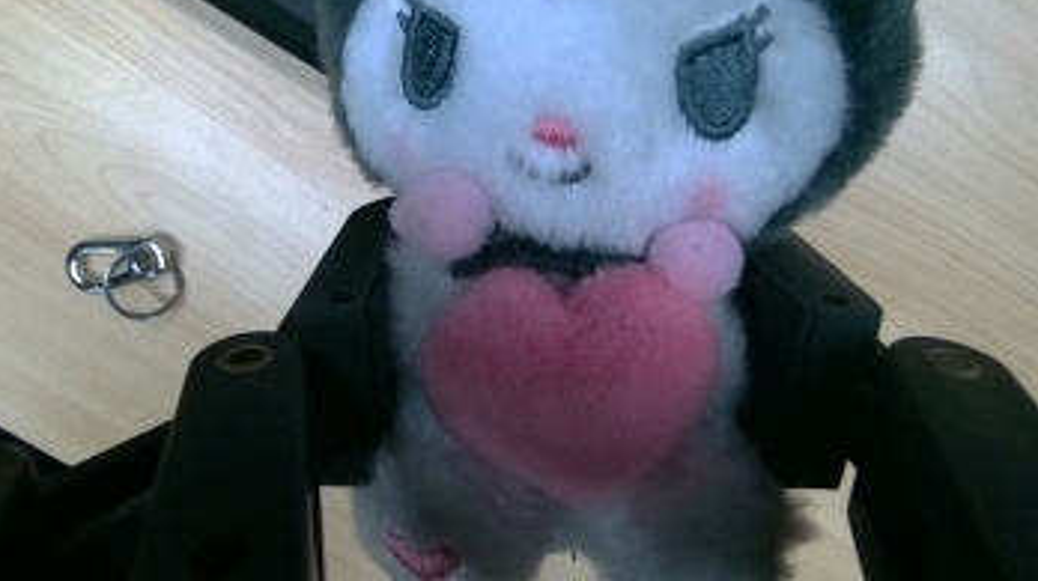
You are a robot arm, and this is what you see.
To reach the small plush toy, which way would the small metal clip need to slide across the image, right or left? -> Right
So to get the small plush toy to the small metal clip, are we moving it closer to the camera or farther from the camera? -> Farther
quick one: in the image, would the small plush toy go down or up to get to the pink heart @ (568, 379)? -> Down
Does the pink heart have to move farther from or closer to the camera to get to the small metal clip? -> Farther
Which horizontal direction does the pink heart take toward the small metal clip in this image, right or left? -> Left
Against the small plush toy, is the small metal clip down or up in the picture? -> Down
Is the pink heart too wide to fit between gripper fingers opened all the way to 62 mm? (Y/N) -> N
